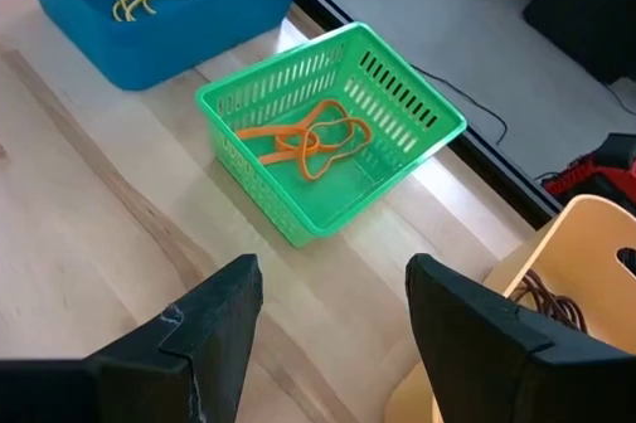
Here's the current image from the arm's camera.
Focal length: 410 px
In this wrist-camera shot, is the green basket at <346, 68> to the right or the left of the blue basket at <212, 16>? right
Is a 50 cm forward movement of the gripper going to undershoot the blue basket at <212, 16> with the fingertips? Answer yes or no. No.
